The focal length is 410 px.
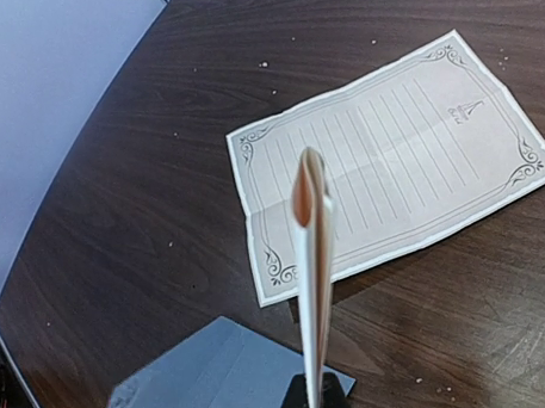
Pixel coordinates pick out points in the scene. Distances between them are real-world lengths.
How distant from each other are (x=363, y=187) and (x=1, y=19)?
2.148 ft

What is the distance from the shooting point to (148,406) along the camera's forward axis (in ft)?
1.151

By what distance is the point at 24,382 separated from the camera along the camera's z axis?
1.542ft

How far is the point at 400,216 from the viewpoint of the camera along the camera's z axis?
0.300m

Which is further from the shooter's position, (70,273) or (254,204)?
(70,273)

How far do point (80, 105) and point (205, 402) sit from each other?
0.607 meters

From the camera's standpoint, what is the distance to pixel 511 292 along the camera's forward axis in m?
0.238

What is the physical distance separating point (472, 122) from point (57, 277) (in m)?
0.545

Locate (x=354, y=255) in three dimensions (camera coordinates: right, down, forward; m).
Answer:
(0.061, 0.039, 0.296)

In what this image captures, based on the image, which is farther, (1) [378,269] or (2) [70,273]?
(2) [70,273]

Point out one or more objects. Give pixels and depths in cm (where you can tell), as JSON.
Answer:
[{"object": "white strip", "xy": [311, 249]}, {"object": "letter", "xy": [397, 159], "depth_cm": 32.4}]

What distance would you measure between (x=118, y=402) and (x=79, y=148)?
432 millimetres

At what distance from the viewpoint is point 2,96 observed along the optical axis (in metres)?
0.582

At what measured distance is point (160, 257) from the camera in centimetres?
42.2

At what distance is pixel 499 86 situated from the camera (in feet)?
0.985

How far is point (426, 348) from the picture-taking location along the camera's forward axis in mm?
255

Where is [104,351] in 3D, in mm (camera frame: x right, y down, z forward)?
(-190, 166, 410)

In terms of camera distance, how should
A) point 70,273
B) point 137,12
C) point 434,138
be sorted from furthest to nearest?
point 137,12 → point 70,273 → point 434,138
